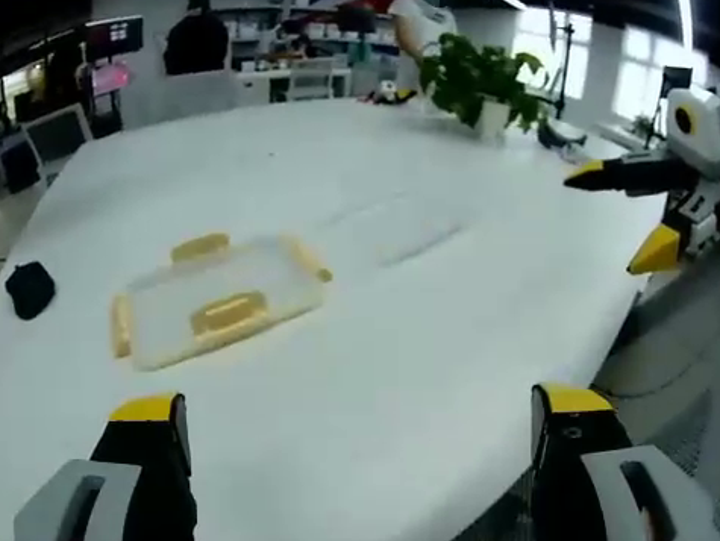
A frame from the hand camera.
Which has the larger depth value, the point at (405, 467) or the point at (466, 55)?
Answer:
the point at (466, 55)
How far away from the viewer does the point at (144, 71) sit?
Answer:
116.6 in
From where the camera is, is the point at (478, 276) the more distant one compared to the point at (259, 131)?
Answer:
no
What depth would a depth sensor at the camera report for the point at (572, 26)?
Answer:
52.1 in
Can you tell how far the point at (97, 162) is from the camera?
Answer:
21.2 in
